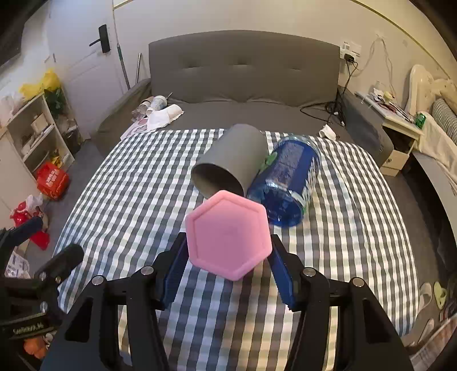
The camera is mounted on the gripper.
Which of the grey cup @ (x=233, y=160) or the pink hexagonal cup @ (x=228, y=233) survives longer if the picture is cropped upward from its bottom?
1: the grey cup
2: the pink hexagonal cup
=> 1
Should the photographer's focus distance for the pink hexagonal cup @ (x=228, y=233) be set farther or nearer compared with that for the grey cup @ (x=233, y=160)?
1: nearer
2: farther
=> 1
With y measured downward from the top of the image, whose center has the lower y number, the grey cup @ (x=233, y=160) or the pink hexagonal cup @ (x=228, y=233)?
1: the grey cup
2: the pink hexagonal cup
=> 1
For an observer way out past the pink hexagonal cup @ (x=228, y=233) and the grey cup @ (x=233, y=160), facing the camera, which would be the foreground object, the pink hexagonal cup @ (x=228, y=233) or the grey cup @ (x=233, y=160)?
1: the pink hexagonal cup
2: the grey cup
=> 2
